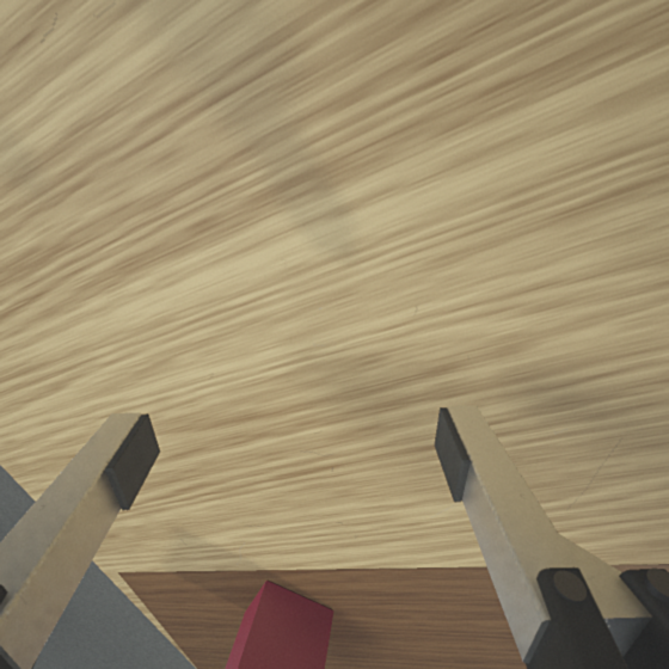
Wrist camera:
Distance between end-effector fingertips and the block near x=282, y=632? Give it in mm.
180 mm.

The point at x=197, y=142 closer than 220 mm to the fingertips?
Yes.

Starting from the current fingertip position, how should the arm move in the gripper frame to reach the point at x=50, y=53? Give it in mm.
Left: 80 mm / up: 98 mm / forward: 69 mm.

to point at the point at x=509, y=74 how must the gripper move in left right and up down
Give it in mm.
Right: 60 mm / up: 89 mm.

